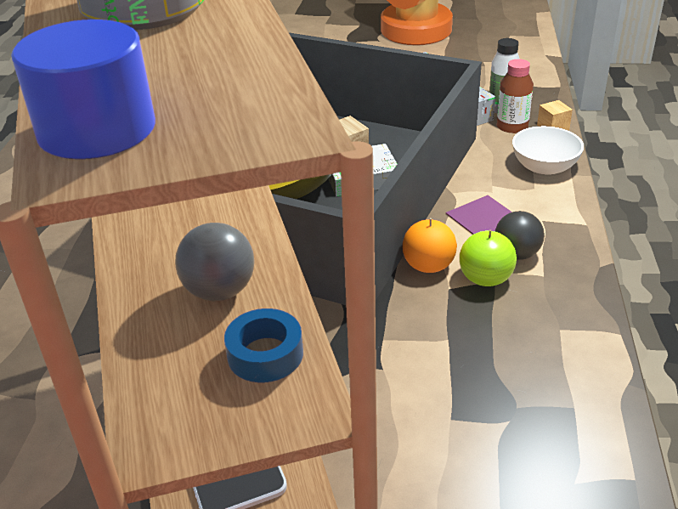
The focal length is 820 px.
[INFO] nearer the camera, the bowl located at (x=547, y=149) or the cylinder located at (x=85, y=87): the cylinder
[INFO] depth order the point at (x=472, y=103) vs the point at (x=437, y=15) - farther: the point at (x=437, y=15)
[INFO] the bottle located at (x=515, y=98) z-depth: 45 inches
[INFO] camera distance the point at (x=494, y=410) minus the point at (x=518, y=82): -14 inches
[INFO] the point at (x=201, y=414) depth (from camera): 20 inches
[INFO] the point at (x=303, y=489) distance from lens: 28 inches
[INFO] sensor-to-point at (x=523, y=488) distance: 28 inches
